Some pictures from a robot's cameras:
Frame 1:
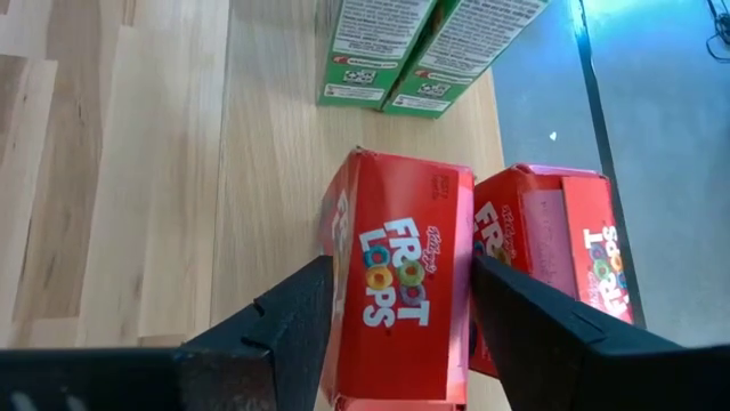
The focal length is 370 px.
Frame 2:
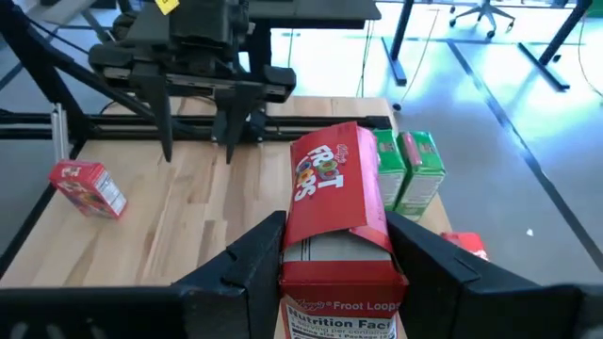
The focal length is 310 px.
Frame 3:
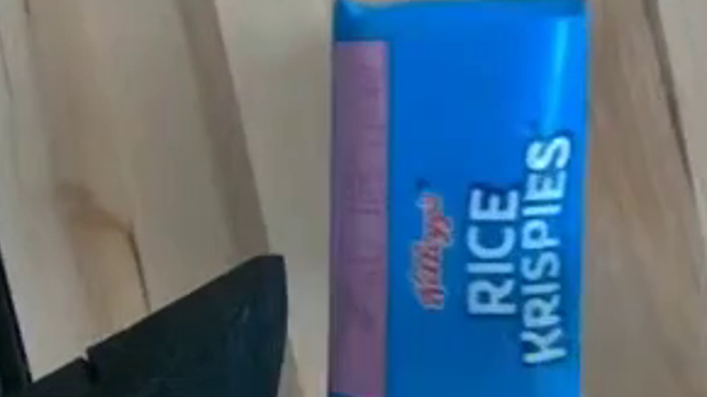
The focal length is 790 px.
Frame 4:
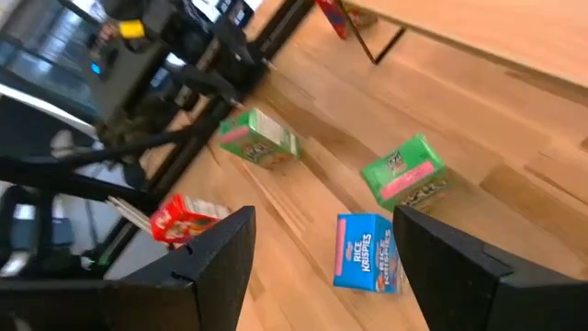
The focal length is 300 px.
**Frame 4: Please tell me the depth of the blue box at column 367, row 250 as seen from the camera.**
0.276 m.

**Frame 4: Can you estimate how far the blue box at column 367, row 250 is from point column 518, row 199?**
0.193 m.

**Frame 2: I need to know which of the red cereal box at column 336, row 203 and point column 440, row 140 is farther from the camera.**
Point column 440, row 140.

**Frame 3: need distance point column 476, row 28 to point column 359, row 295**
0.043 m.

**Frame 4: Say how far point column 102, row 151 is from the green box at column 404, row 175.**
0.550 m.

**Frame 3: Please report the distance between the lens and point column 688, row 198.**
0.227 m.

